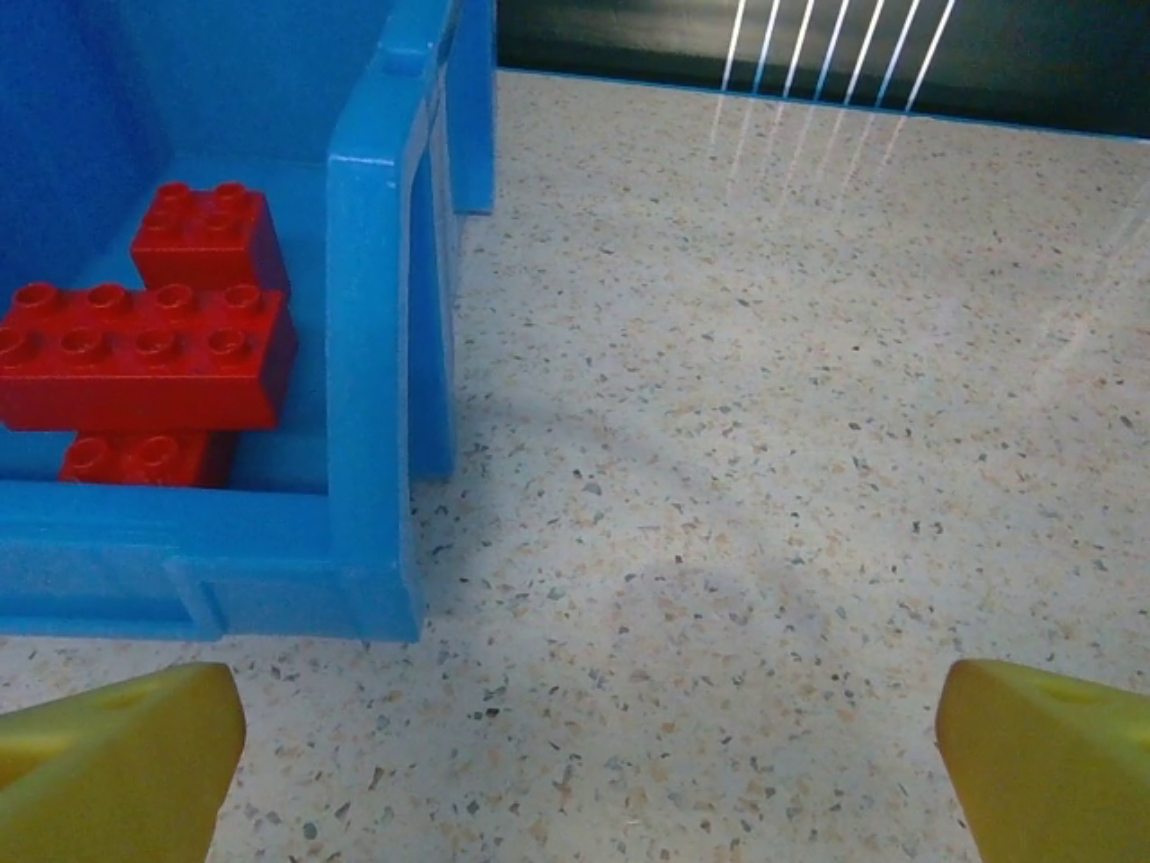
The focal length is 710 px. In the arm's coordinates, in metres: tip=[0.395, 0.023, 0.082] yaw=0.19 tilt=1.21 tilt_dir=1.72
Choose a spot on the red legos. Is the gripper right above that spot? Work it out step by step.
Red legos: at (148, 335)
Spot straight below the gripper: (557, 837)
Offset right in the image ≈ -0.102 m
Offset up in the image ≈ 0.093 m
Image right, in the arm's axes = (cos(yaw), sin(yaw)) = (cos(0.19), sin(0.19)) = (0.982, 0.189)
Image up, in the arm's axes = (-sin(yaw), cos(yaw)) = (-0.189, 0.982)
Move = offset right * image right + offset up * image up = -0.102 * (0.982, 0.189) + 0.093 * (-0.189, 0.982) = (-0.118, 0.072) m
New position = tip + move = (0.395, 0.023) + (-0.118, 0.072) = (0.277, 0.095) m
Length of the move = sqrt((-0.118)^2 + 0.072^2) = 0.138 m
Lined up (within 0.02 m)? 0.138 >= 0.02, so no
